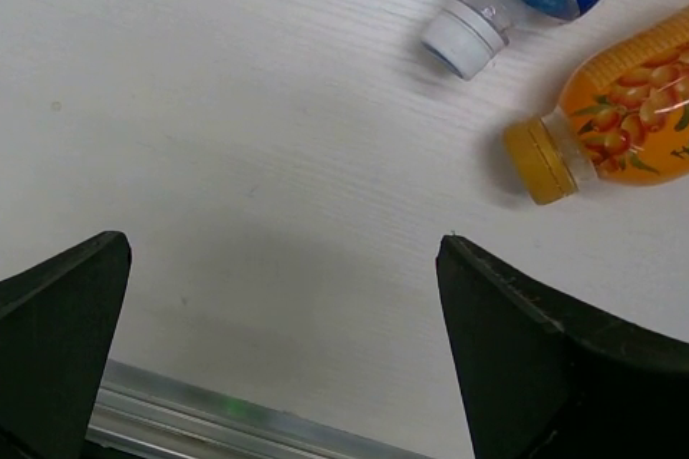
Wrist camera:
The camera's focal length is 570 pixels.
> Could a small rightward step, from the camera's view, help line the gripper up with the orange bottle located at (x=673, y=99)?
yes
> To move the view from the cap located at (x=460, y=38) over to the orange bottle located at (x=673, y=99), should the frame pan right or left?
right
